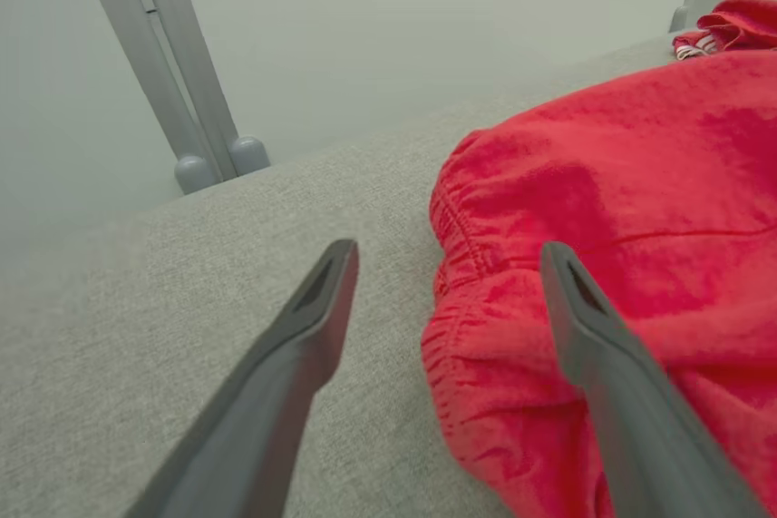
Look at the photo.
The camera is 6 in above the work surface.
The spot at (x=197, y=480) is 3 in above the work surface.
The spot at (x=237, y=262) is 0 in above the work surface.
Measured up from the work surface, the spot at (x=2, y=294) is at 0 in.
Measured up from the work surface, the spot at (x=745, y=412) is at 2 in.
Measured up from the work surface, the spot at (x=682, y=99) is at 3 in.
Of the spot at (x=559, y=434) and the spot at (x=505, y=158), the spot at (x=505, y=158) is higher.
